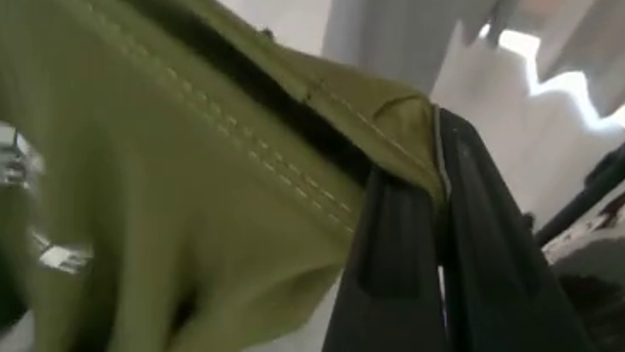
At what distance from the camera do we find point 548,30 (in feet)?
4.105

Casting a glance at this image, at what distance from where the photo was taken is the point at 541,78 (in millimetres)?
1302

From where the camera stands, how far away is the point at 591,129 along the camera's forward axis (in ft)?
4.152

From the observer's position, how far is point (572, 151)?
1235 millimetres

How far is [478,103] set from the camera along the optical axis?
1280 mm

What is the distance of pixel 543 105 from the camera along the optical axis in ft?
4.220

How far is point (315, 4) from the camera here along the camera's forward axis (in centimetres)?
139.1

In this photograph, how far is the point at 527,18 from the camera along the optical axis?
1294 millimetres

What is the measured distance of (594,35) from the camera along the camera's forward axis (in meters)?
1.158
